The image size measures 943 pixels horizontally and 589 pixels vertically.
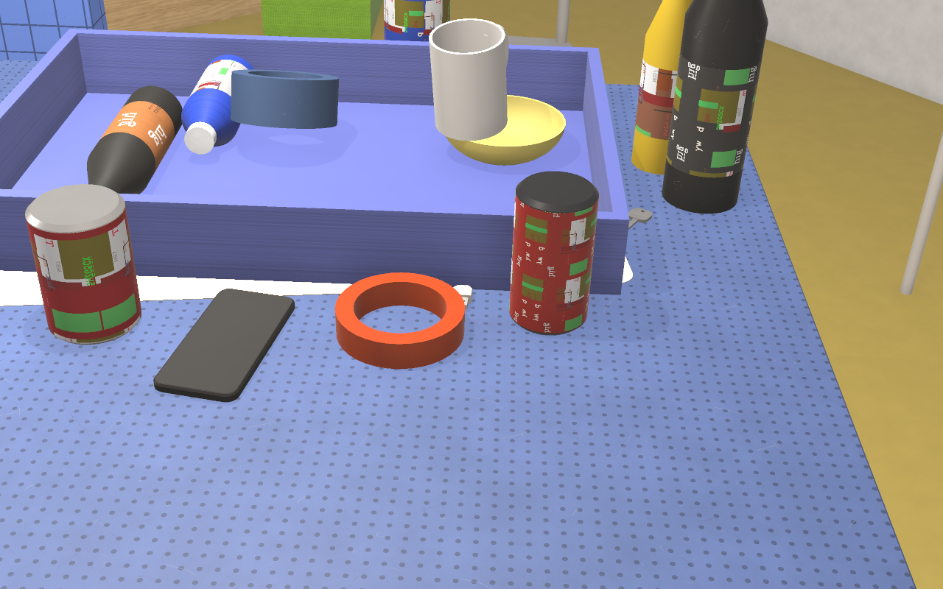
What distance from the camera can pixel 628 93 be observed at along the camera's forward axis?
1.38 meters

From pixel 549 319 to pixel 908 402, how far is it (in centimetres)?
168.8

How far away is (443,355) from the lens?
917 mm

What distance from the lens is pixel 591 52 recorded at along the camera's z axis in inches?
50.73

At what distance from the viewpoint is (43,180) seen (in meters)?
1.15

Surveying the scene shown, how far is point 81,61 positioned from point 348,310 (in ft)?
1.92

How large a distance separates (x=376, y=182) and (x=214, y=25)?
10.520 ft

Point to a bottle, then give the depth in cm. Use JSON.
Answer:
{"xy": [212, 106], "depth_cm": 118.6}

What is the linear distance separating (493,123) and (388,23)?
0.775 ft

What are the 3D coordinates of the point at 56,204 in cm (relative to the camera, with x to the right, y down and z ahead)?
(-32.0, -6.9, 88.7)

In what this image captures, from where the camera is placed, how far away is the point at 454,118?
3.777 feet

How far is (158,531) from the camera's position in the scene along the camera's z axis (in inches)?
29.54

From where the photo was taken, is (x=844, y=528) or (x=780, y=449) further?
(x=780, y=449)

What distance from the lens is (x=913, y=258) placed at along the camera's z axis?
268.7cm

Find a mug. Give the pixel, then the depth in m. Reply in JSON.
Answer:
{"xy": [469, 78], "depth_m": 1.119}

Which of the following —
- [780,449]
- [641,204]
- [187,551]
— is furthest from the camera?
[641,204]

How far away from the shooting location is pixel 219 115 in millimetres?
1186

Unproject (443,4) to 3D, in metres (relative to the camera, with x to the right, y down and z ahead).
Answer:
(-0.031, -0.328, 1.301)

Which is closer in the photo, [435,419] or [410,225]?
[435,419]
